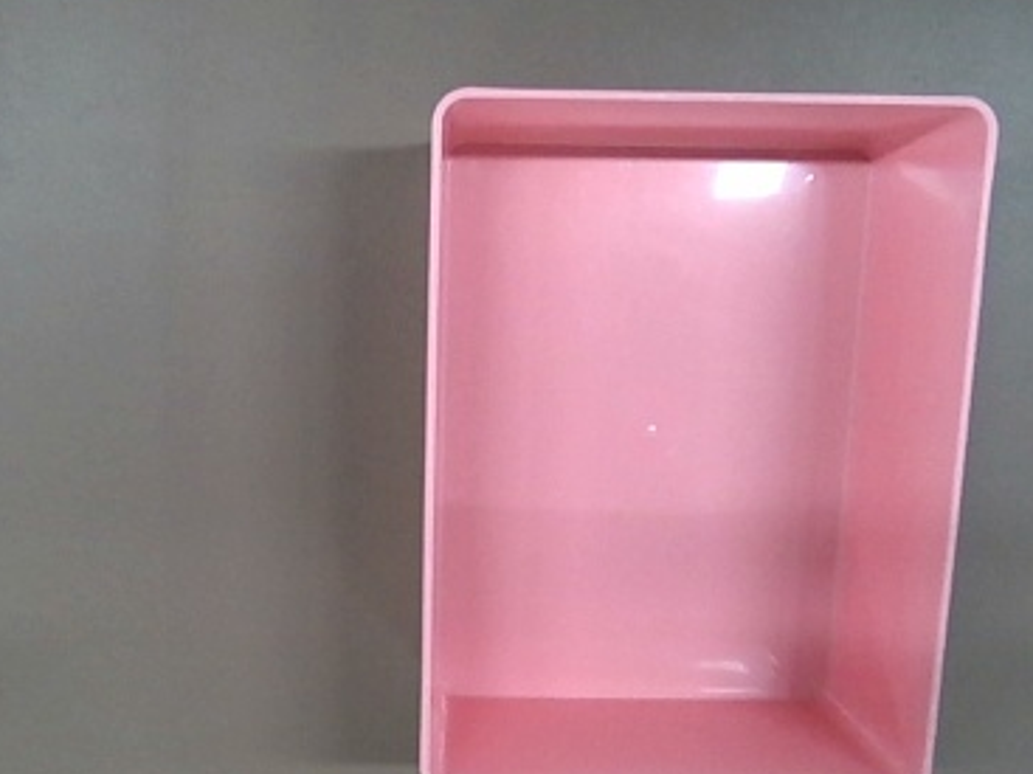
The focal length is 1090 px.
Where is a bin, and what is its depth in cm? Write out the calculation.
Location: (693, 750)
Edges: (425, 442), (962, 453)
Span in pixels = sqrt((962 - 425)^2 + (453 - 442)^2) = 537 px
Actual span: about 25.8 cm
Distance from the camera = focal length * actual span / span in pixels = 1090 * 25.8 / 537 = 52.4 cm
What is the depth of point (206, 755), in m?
0.616
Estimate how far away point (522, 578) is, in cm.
59.8
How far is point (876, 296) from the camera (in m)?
0.566
